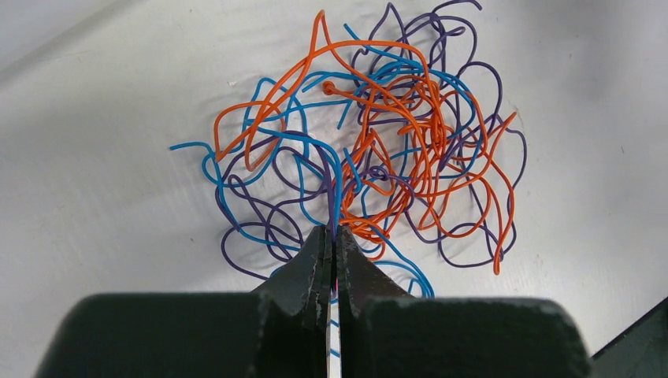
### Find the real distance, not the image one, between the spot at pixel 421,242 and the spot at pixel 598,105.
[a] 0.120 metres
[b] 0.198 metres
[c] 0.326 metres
b

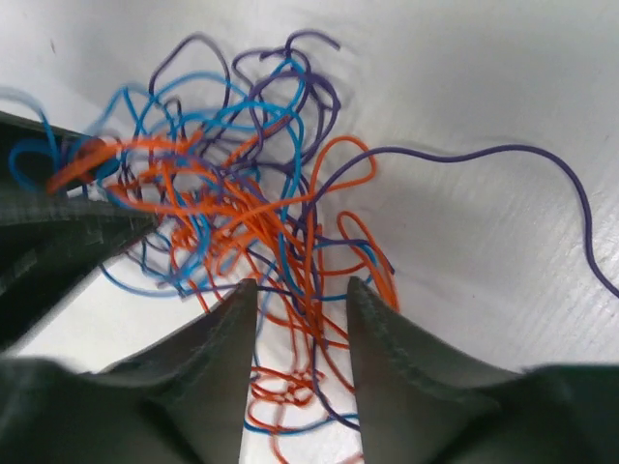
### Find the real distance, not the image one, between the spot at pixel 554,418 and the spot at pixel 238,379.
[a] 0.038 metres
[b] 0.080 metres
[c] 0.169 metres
b

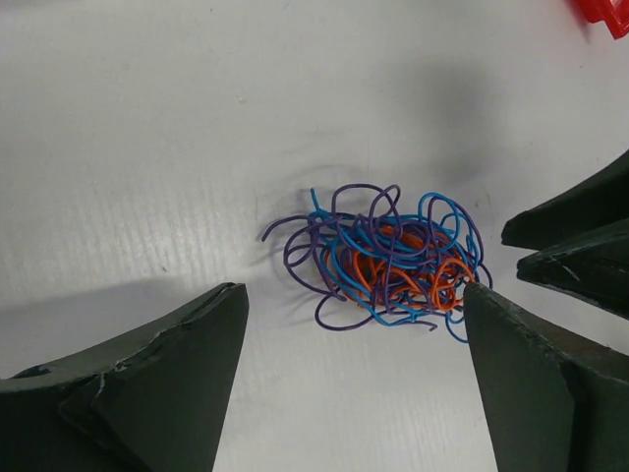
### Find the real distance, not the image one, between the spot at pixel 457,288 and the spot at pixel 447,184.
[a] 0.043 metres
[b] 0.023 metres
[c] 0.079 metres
c

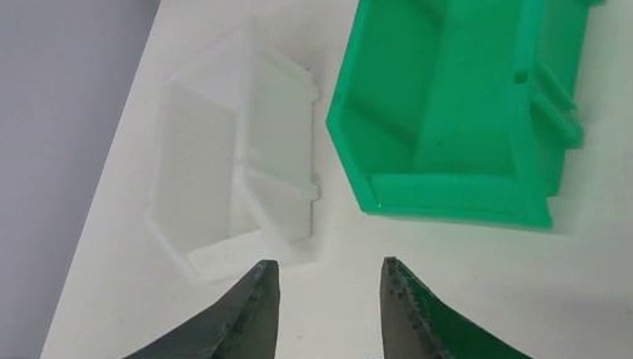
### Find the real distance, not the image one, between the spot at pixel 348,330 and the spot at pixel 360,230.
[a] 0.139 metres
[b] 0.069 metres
b

